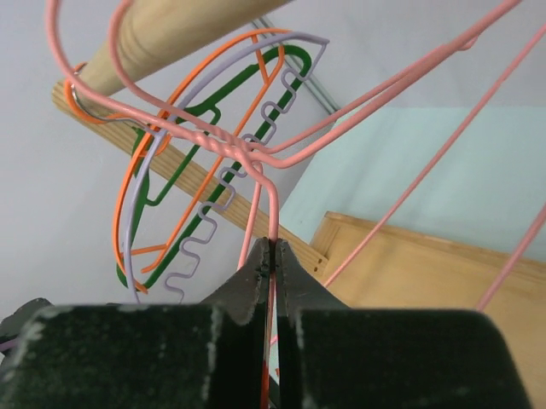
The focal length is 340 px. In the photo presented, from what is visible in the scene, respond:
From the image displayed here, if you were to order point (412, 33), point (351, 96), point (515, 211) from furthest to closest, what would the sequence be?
point (351, 96) → point (412, 33) → point (515, 211)

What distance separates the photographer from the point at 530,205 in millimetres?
531

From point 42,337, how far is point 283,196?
97.9 cm

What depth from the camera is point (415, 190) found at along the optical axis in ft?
2.277

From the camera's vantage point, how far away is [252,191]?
3.126 ft

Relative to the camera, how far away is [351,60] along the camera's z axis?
81.6cm

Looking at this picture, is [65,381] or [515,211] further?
[515,211]

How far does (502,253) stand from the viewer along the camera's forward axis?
0.478 meters

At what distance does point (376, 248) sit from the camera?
2.234 feet

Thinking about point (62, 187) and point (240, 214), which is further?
point (62, 187)

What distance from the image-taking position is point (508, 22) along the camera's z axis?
0.516 m

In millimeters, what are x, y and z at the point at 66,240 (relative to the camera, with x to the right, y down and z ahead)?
(-485, 79, 760)

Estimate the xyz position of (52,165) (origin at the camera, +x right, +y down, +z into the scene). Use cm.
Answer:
(-48.3, -8.8, 71.1)

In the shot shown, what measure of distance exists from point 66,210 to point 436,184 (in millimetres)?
802

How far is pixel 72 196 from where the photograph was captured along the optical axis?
745mm

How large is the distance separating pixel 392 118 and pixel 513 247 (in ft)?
1.486

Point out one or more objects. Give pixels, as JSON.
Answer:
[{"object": "hook", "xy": [274, 211]}]

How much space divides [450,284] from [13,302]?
0.901 m
